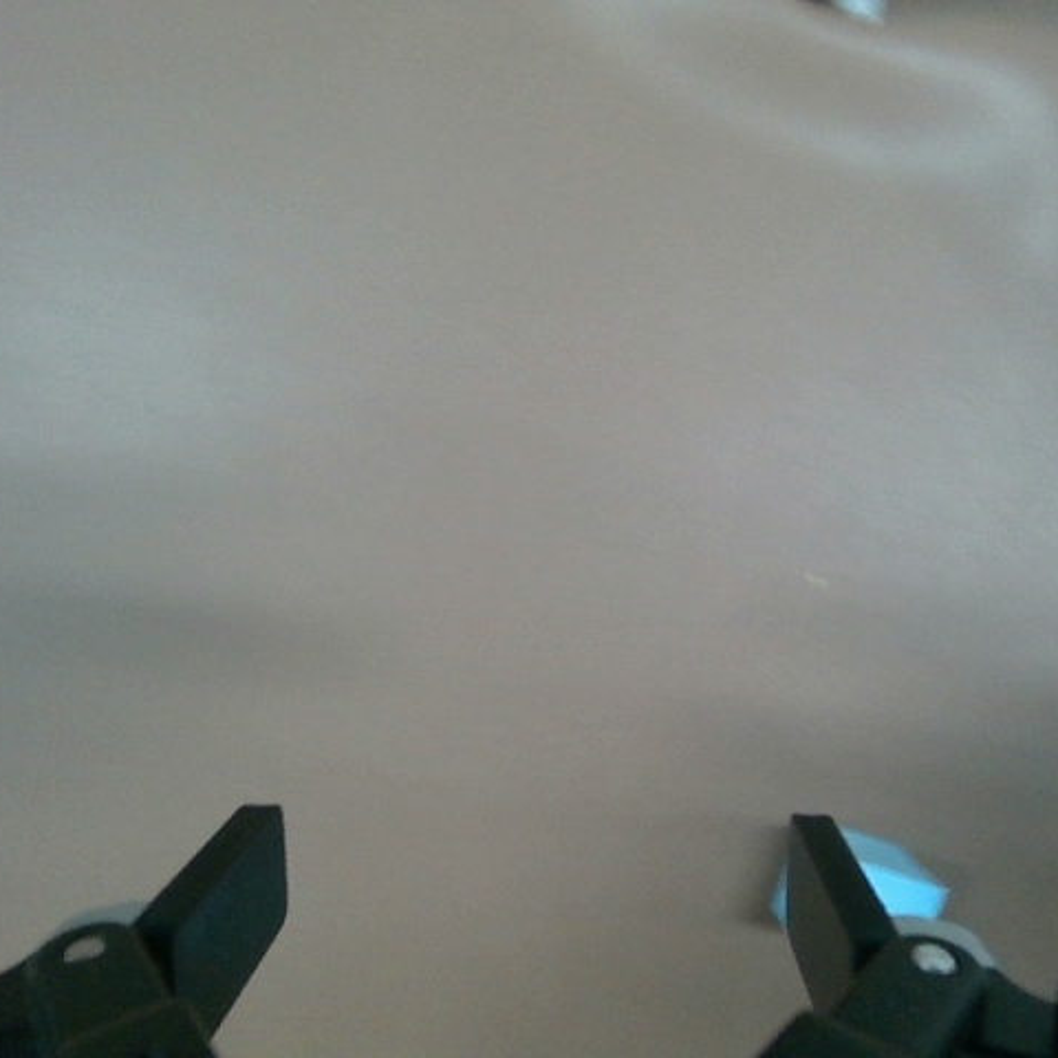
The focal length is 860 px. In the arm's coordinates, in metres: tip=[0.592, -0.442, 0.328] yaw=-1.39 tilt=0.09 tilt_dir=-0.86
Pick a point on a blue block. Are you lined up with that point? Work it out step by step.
Blue block: at (909, 891)
Spot straight below the gripper: (529, 623)
Gap right in the image ≈ 0.219 m
Gap up in the image ≈ -0.164 m
Image right, in the arm's axes = (cos(yaw), sin(yaw)) = (cos(-1.39), sin(-1.39)) = (0.180, -0.984)
Image up, in the arm's axes = (-sin(yaw), cos(yaw)) = (0.984, 0.180)
Move = gap right × image right + gap up × image up = 0.219 × (0.180, -0.984) + (-0.164) × (0.984, 0.180) = (-0.122, -0.245) m
Target = tip + move = (0.592, -0.442) + (-0.122, -0.245) = (0.470, -0.687) m
Distance to move = √((-0.122)² + (-0.245)²) = 0.274 m
Lined up (within 0.02 m)? 0.274 ≥ 0.02, so no
